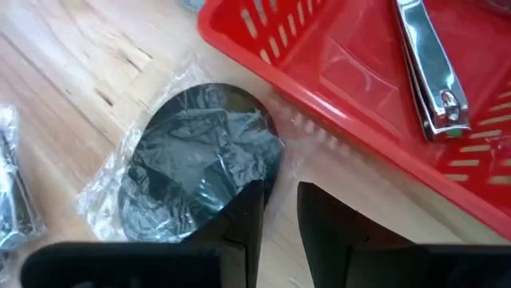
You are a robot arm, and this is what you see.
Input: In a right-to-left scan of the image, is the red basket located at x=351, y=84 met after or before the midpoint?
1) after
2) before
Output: 2
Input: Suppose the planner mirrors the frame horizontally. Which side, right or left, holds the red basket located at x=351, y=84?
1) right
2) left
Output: 2
